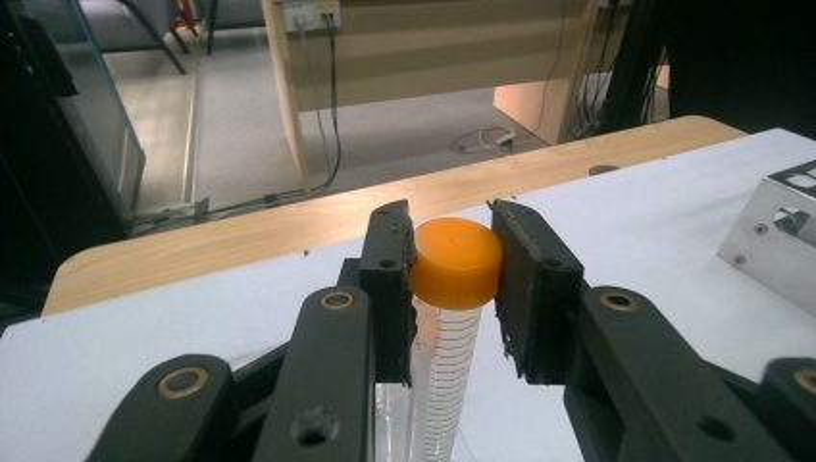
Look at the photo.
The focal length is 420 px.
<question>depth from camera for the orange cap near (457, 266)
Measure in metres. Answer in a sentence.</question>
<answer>Relative to the camera, the orange cap near (457, 266) sits at a depth of 0.092 m.</answer>
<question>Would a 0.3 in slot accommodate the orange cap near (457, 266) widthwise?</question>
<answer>No</answer>
